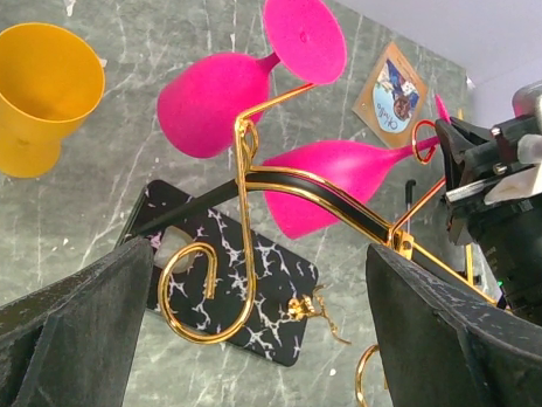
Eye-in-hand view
Q1. Give me the depth of the spot at pixel (x=229, y=347).
A1. Roughly 21.8 inches.

Q2. What's the depth of the spot at pixel (x=203, y=288) in this frame?
A2. Roughly 20.9 inches.

Q3. Given the spot at pixel (x=410, y=67) and the spot at pixel (x=254, y=376), return the one closer to the camera.
A3. The spot at pixel (x=254, y=376).

Q4. the depth at the spot at pixel (x=272, y=301)?
A4. Roughly 22.9 inches.

Q5. How far off is the spot at pixel (x=23, y=179) from whoever took this picture?
A5. Roughly 18.3 inches.

